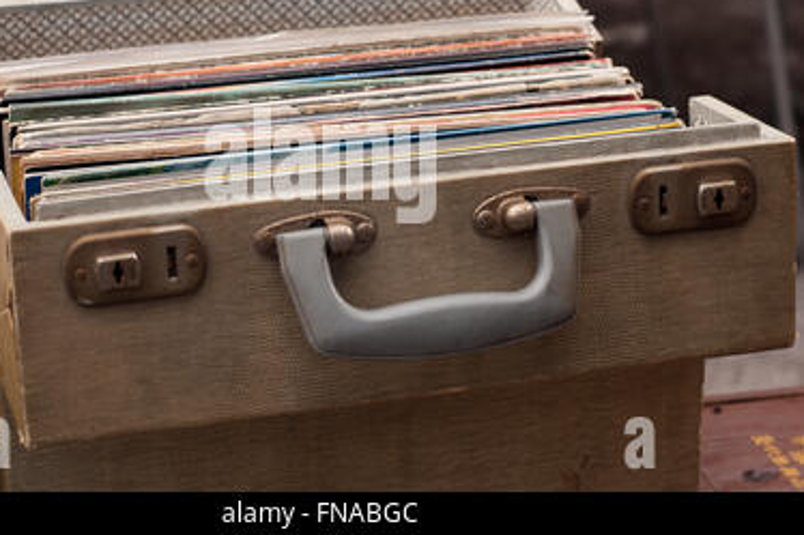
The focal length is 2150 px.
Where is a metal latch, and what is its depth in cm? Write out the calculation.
Location: (134, 265)
Edge pixels: (65, 276), (205, 254)
Size in pixels = sqrt((205 - 65)**2 + (276 - 254)**2) = 142 px
True size ~ 6.3 cm
Distance from the camera = focal length * true size / size in pixels = 2150 * 6.3 / 142 = 95.4 cm
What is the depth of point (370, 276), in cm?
98.4
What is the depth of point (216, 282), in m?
0.968
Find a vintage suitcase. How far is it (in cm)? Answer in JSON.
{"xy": [261, 299], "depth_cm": 97.6}
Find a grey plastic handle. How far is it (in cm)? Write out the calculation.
Location: (435, 310)
Edge pixels: (297, 312), (577, 286)
Size in pixels = sqrt((577 - 297)**2 + (312 - 286)**2) = 281 px
True size ~ 12.6 cm
Distance from the camera = focal length * true size / size in pixels = 2150 * 12.6 / 281 = 96.4 cm
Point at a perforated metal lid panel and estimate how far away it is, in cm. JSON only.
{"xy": [235, 13], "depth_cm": 122.6}
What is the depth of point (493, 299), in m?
0.970
